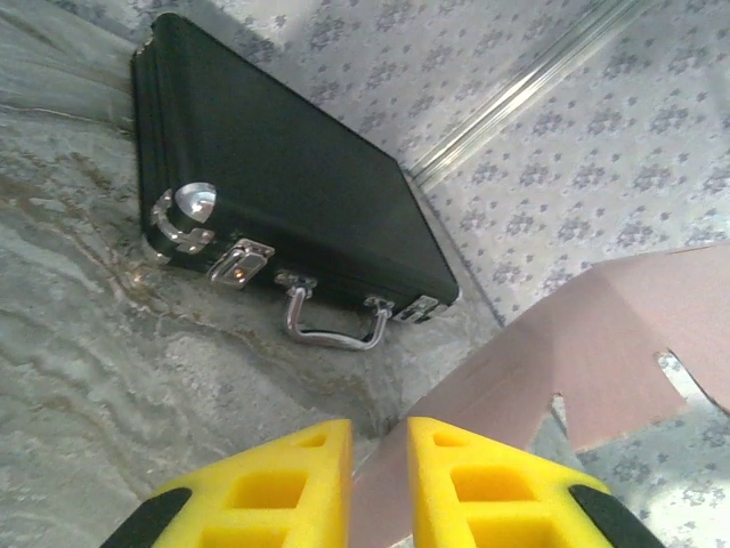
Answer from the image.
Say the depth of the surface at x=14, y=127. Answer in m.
0.254

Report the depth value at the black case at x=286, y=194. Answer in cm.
30.3

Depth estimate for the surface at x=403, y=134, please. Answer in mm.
748

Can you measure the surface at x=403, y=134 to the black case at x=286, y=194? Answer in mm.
492

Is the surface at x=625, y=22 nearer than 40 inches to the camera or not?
Yes.

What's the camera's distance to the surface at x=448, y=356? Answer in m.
0.497

